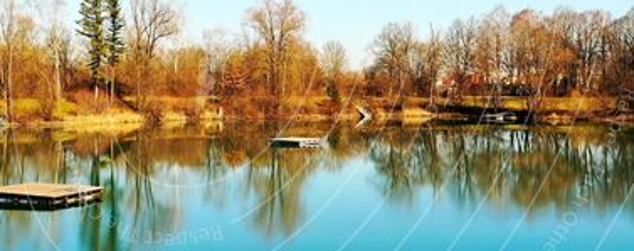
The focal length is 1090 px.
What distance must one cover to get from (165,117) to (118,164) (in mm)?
21670

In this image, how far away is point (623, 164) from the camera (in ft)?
105

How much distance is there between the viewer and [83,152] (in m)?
35.5

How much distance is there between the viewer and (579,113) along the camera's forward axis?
187ft

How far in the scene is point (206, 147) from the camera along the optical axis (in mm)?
38250

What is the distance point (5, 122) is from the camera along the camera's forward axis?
49.9 m

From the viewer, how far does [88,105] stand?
2071 inches

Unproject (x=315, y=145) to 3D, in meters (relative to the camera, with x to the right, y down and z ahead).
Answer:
(-0.07, 0.71, 38.56)

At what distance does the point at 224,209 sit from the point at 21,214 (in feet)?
13.6

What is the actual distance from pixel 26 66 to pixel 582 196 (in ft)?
111

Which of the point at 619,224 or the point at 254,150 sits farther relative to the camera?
the point at 254,150

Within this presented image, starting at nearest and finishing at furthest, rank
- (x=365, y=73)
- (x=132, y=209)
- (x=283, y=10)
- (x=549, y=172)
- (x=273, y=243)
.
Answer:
(x=273, y=243) < (x=132, y=209) < (x=549, y=172) < (x=283, y=10) < (x=365, y=73)

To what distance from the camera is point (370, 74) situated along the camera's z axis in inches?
2520

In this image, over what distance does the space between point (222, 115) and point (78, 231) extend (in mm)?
37060

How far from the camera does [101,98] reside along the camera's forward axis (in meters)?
53.0

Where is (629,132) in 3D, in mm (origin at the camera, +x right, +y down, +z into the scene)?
(12575, 264, 45523)

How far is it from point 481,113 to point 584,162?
2830 cm

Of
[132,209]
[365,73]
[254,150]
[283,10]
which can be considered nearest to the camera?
[132,209]

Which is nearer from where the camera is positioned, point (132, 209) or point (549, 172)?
point (132, 209)

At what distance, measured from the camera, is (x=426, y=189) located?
26201mm

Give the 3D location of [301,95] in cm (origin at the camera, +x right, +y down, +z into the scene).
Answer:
(-81, -159, 5733)

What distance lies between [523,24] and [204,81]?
55.2ft

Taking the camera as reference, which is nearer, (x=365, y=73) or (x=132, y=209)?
(x=132, y=209)
